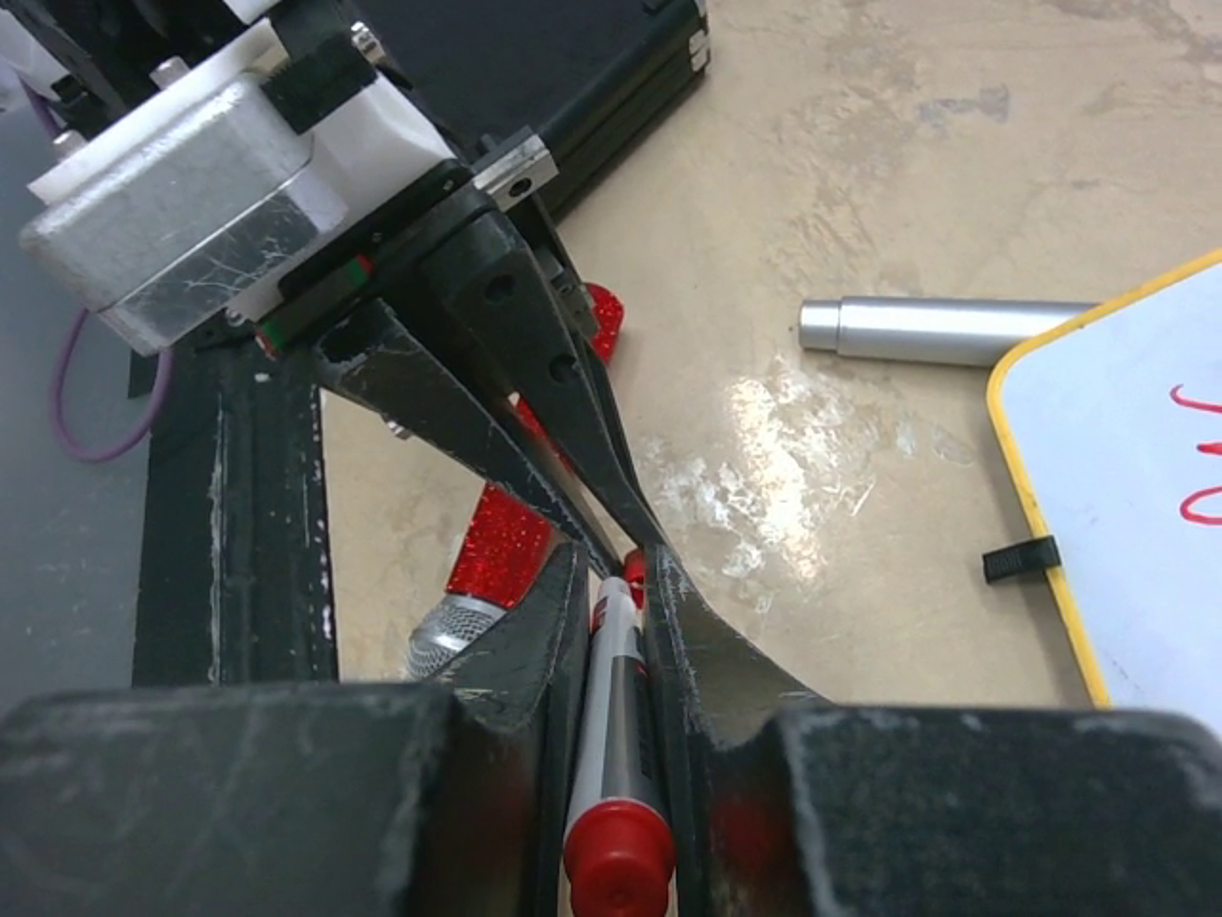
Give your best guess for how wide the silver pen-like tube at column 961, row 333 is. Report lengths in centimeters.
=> approx. 3.1 cm
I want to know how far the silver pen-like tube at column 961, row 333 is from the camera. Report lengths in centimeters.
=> approx. 36.6 cm
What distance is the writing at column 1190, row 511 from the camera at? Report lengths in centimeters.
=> approx. 28.3 cm
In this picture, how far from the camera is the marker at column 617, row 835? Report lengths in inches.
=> approx. 3.0 in
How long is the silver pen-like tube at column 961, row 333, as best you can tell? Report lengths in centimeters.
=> approx. 11.3 cm
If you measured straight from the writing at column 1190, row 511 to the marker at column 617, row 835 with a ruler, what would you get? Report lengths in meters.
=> approx. 0.300 m
